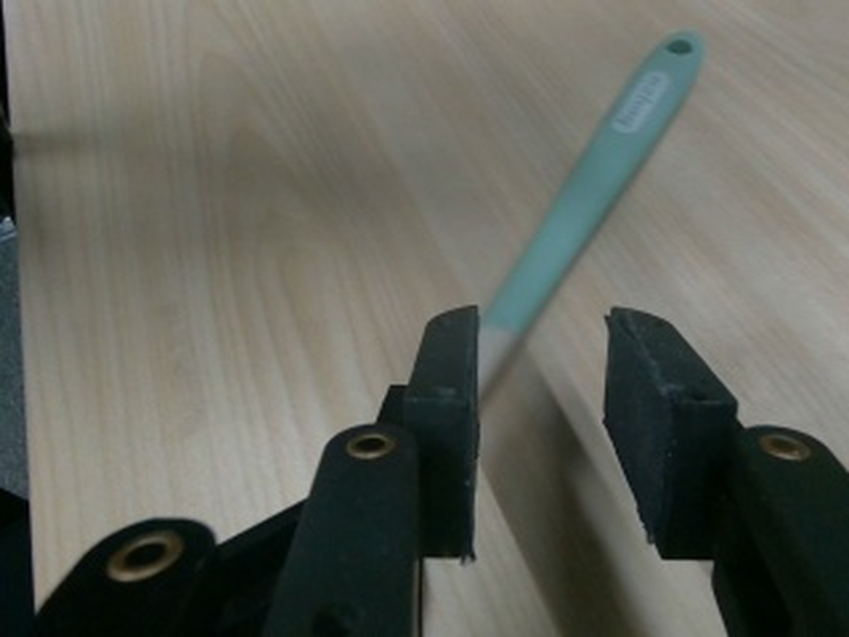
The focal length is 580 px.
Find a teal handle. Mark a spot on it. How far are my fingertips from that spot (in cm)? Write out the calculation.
Where the fingertips would meet: at (540, 351), depth ≈ 11.2 cm
Teal handle: at (651, 99), depth ≈ 15.0 cm
Ahead = object depth - fingertip depth = 15.0 - 11.2 = 3.8 cm
Right of the fingertips ≈ 3.2 cm
Down from the fingertips ≈ -6.4 cm
Distance = √(ahead² + right² + down²) = √(3.8² + 3.2² + (-6.4)²) = 8.1 cm
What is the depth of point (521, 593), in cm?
10.5
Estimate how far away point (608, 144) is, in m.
0.145
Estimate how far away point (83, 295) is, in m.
0.151
